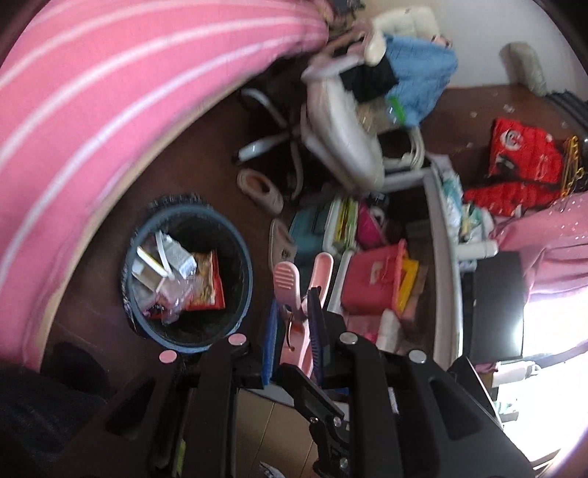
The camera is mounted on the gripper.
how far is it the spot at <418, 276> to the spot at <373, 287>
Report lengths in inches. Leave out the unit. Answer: 6.6
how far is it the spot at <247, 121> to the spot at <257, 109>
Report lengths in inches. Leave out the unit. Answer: 5.3
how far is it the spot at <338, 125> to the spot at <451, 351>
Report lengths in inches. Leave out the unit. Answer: 27.4
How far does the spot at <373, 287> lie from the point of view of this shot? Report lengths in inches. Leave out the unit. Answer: 26.7
